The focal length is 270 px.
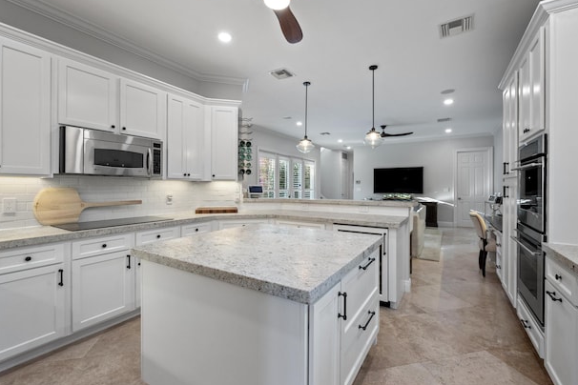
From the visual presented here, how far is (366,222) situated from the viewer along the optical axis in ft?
8.92

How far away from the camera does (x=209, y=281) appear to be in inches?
47.7

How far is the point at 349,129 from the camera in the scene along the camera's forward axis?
7.38 metres

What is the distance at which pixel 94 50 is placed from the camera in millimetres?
2730

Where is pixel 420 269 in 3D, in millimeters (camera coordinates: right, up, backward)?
(1917, -1120, -4040)

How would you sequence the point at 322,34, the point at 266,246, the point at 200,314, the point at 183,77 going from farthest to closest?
1. the point at 183,77
2. the point at 322,34
3. the point at 266,246
4. the point at 200,314

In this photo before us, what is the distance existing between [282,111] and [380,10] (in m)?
3.48

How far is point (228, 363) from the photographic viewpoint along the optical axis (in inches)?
45.9

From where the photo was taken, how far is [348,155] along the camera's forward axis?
482 inches

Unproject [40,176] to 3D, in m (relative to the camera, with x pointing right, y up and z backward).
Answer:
(-2.03, 0.13, -2.22)

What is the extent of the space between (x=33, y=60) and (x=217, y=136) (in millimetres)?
1902

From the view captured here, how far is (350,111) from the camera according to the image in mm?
5675

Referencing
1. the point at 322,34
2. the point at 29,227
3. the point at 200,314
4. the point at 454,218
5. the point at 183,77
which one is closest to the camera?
the point at 200,314

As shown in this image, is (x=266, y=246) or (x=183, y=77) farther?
(x=183, y=77)

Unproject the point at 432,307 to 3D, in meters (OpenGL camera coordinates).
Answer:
(1.46, -1.17, -2.81)

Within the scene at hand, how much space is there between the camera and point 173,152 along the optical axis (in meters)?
3.22

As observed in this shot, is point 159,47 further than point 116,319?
Yes

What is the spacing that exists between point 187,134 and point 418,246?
3992 millimetres

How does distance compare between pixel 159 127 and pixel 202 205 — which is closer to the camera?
pixel 159 127

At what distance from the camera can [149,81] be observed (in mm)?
2929

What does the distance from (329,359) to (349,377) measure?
1.30 feet

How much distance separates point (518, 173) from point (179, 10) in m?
3.26

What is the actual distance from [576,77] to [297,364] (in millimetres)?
2211
